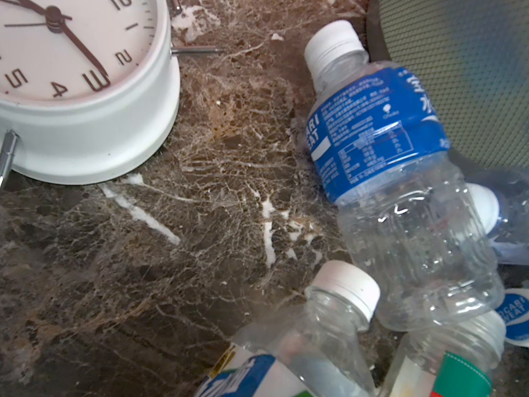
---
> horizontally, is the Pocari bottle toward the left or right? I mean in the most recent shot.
Right
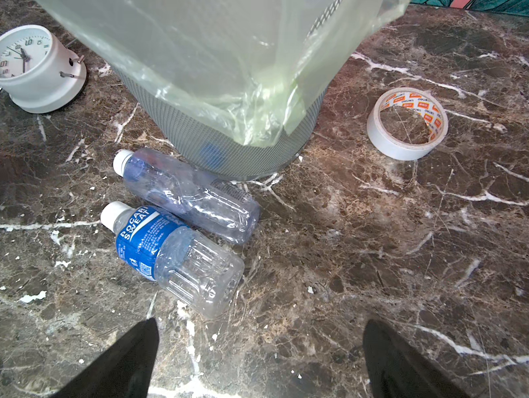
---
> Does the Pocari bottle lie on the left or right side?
Left
